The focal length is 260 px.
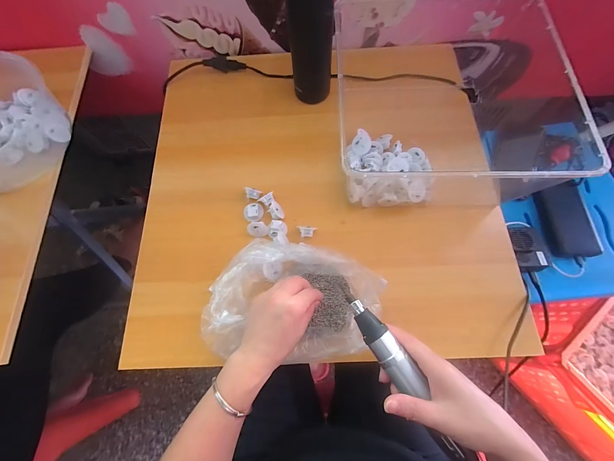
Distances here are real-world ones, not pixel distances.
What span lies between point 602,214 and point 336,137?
58.6 cm

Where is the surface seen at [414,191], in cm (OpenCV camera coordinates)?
(16.8, -6.1, 41.4)

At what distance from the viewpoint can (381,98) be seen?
0.544 m

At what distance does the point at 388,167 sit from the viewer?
1.436 feet

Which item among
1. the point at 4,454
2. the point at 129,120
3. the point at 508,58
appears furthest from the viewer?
the point at 129,120

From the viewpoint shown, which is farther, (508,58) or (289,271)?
(508,58)

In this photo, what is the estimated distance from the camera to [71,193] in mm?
917

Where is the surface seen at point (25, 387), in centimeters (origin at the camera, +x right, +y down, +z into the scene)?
(-52.9, 29.4, 49.5)

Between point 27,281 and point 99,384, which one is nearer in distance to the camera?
point 27,281

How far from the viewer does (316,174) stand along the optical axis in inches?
19.61

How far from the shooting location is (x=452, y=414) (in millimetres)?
243

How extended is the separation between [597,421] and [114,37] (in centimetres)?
143.0

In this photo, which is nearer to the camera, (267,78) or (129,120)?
(267,78)

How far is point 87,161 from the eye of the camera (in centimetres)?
94.3

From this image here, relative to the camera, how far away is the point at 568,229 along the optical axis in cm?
50.7

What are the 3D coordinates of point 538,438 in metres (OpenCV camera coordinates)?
(0.736, 0.661, 0.839)

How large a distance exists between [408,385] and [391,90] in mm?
524

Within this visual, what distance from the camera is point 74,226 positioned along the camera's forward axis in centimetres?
65.6

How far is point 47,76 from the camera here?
468mm

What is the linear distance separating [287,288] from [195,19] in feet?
1.928

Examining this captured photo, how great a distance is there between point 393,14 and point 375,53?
0.260 feet

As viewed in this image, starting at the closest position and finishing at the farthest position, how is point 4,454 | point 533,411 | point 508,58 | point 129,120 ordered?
1. point 4,454
2. point 508,58
3. point 533,411
4. point 129,120

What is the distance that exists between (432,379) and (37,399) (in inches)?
28.87
